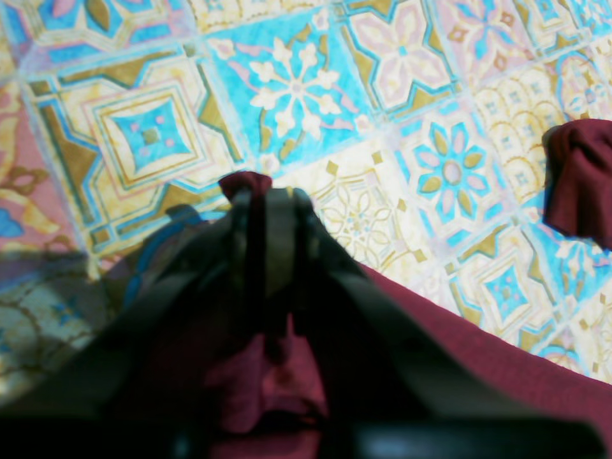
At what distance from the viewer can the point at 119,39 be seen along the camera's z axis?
0.168m

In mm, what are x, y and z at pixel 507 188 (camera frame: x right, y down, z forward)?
(143, -29, 263)

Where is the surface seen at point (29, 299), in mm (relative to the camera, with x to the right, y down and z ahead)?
(-118, 30, 136)

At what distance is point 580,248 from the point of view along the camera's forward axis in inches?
11.22

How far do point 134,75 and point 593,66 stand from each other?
0.393 m

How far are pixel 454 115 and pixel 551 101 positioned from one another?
4.34 inches

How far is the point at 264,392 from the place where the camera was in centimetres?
16.7

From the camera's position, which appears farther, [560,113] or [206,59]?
[560,113]

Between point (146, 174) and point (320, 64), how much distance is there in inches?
4.92

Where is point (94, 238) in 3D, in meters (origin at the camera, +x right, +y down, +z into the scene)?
(-0.098, 0.004, 0.150)

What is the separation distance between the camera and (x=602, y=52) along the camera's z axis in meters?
0.352

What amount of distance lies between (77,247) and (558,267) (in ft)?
1.029

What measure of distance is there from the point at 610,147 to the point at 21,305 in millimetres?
420

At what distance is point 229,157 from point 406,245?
11.9 centimetres

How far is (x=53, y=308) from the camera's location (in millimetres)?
139

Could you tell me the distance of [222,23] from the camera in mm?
193

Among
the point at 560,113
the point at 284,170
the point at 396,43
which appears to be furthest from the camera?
the point at 560,113

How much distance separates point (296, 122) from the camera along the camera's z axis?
7.96 inches

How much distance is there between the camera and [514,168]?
27.0 centimetres

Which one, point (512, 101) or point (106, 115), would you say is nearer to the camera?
point (106, 115)

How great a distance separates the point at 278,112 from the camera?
0.652 feet

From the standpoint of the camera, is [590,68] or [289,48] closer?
[289,48]

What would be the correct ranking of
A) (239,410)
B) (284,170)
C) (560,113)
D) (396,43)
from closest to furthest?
(239,410) → (284,170) → (396,43) → (560,113)
